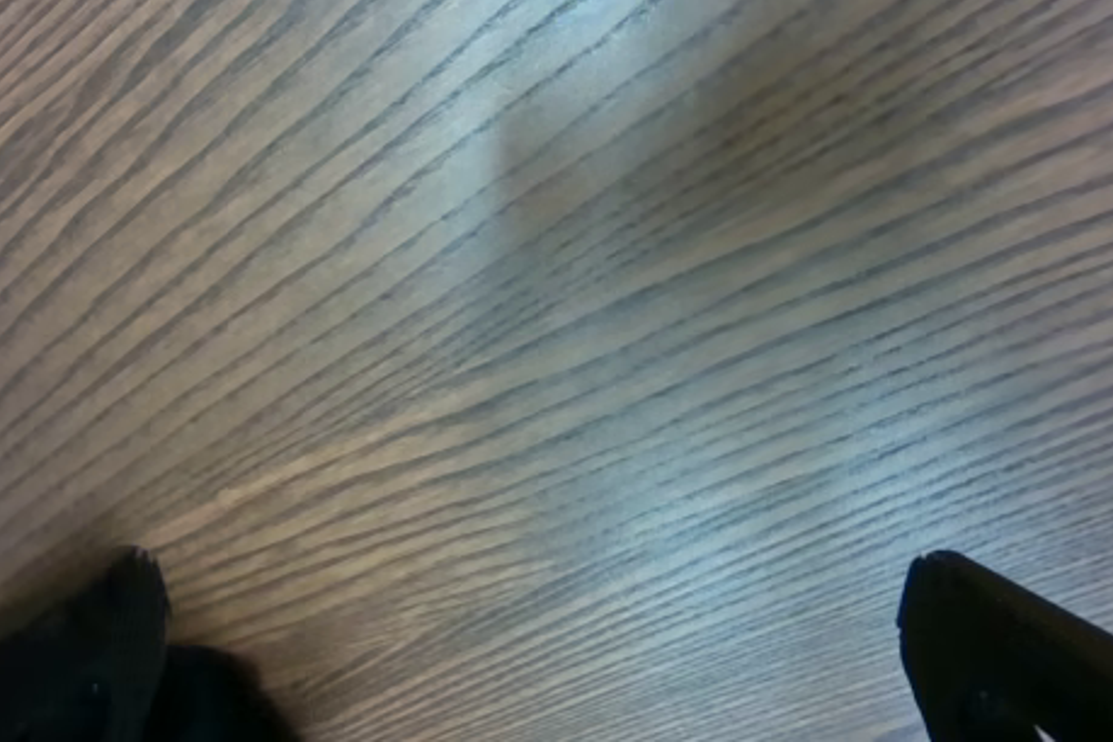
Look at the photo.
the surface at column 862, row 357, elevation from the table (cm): 0.0
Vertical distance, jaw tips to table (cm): 11.7
